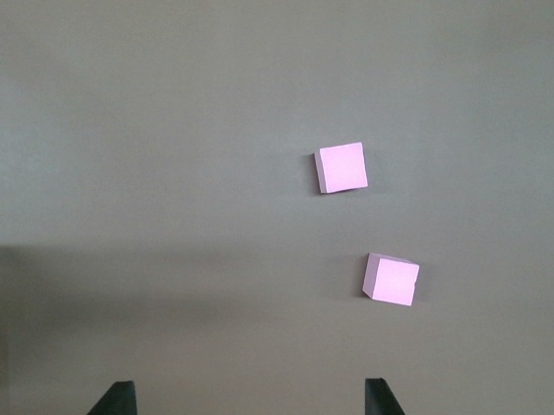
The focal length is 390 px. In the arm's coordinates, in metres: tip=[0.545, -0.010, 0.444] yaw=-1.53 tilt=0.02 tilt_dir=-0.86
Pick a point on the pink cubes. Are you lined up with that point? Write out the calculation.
Pink cubes: pixel (340, 167)
Spot straight below the gripper: (263, 251)
Gap right in the image ≈ 0.111 m
Gap up in the image ≈ 0.126 m
Image right, in the arm's axes = (cos(yaw), sin(yaw)) = (cos(-1.53), sin(-1.53)) = (0.041, -0.999)
Image up, in the arm's axes = (-sin(yaw), cos(yaw)) = (0.999, 0.041)
Move = gap right · image right + gap up · image up = 0.111 · (0.041, -0.999) + 0.126 · (0.999, 0.041) = (0.130, -0.106) m
New position = tip + move = (0.545, -0.010) + (0.130, -0.106) = (0.675, -0.116) m
Length of the move = √(0.130² + (-0.106)²) = 0.168 m
Lined up (within 0.02 m)? 0.168 ≥ 0.02, so no
